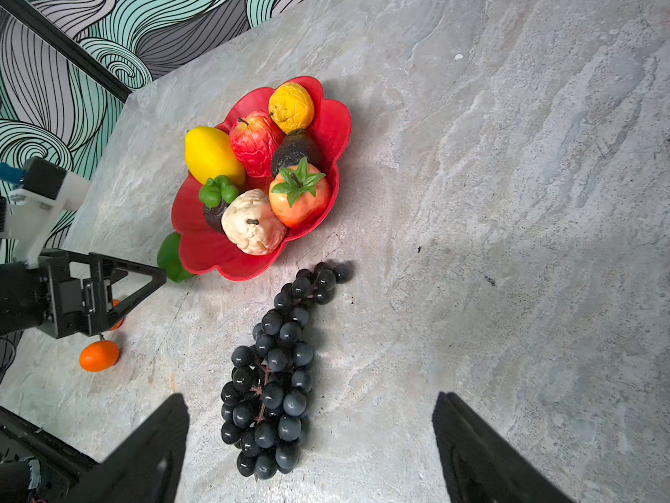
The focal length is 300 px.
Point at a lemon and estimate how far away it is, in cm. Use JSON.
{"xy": [290, 105], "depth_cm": 33.5}
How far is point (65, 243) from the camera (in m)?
0.648
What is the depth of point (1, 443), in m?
0.475
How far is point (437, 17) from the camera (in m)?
0.360
